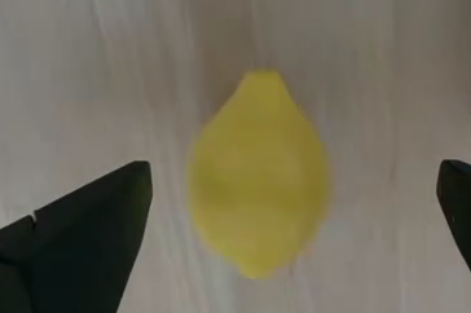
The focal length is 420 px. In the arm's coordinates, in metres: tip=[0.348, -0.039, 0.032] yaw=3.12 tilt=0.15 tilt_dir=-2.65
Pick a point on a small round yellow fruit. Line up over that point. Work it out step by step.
Small round yellow fruit: pixel (258, 173)
Going straight down, the gripper lands at: (293, 171)
Error right in the image ≈ -0.010 m
Error up in the image ≈ 0.000 m
Image right, in the arm's axes = (cos(yaw), sin(yaw)) = (cos(3.12), sin(3.12)) = (-1.000, 0.022)
Image up, in the arm's axes = (-sin(yaw), cos(yaw)) = (-0.022, -1.000)
Move = error right · image right + error up · image up = -0.010 · (-1.000, 0.022) + 0.000 · (-0.022, -1.000) = (0.010, 0.000) m
Goal = tip + move = (0.348, -0.039) + (0.010, 0.000) = (0.358, -0.039) m
Distance to move = √(0.010² + 0.000²) = 0.010 m
Lined up already (within 0.02 m)? 0.010 < 0.02, so yes
